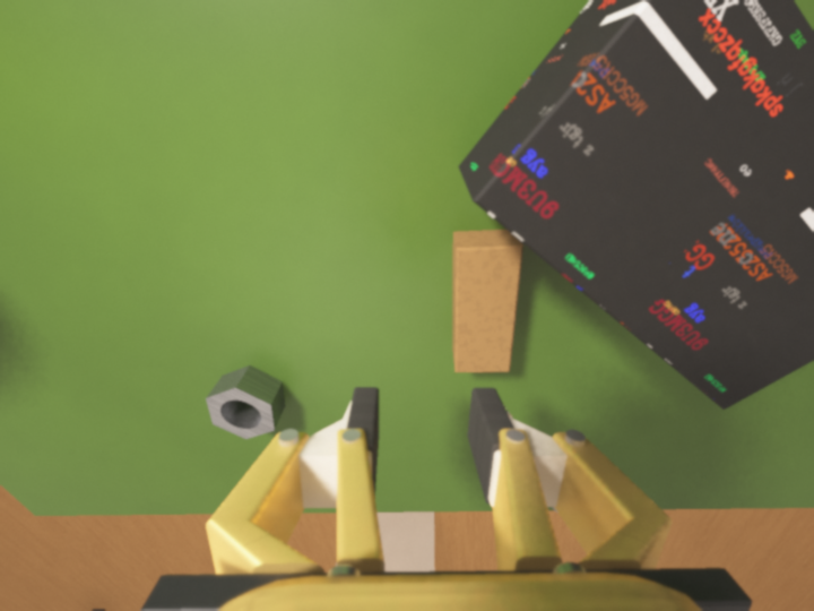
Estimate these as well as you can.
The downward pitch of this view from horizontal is 59°.
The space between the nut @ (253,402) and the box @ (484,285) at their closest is 3.6 inches.
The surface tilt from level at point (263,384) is 90°.
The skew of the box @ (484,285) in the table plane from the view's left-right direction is 86°.
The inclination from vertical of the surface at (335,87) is 90°.
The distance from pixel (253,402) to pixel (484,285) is 4.9 inches.
